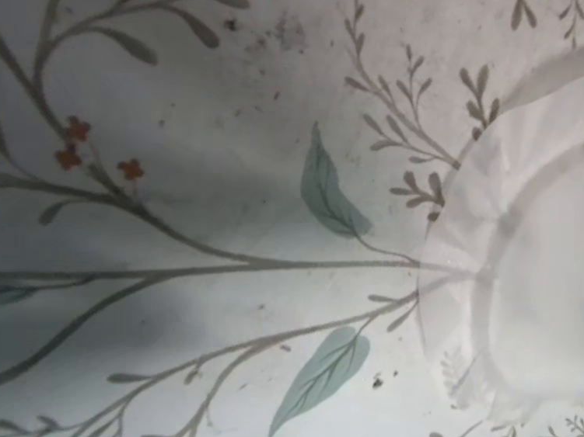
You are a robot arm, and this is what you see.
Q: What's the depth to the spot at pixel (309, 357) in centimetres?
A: 13.5
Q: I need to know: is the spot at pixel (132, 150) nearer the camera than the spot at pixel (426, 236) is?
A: Yep.
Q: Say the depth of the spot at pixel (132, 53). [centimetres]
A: 10.1
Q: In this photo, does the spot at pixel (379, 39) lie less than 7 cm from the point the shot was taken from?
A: Nope.
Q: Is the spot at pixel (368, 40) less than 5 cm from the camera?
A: Nope.
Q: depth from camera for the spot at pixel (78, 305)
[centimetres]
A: 11.5
